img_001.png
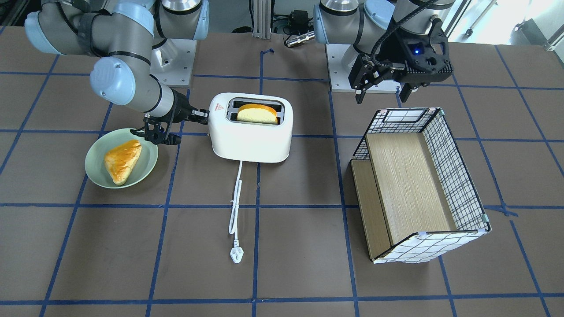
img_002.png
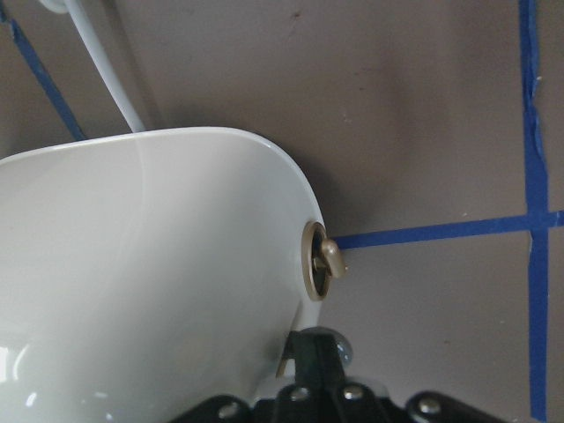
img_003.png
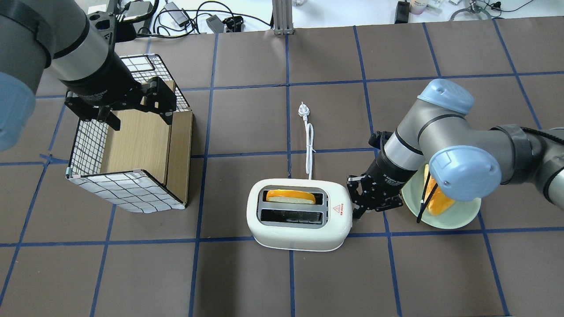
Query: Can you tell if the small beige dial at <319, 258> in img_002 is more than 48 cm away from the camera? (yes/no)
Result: No.
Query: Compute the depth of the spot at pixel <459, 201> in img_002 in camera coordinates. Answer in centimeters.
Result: ~21.4 cm.
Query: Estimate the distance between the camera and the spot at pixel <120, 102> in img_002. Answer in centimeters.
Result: ~22.1 cm.
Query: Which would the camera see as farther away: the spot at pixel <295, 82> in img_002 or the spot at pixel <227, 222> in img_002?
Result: The spot at pixel <295, 82> in img_002.
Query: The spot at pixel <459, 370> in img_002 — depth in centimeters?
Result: ~28.7 cm.
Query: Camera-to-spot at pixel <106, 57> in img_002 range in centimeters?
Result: ~21.3 cm.
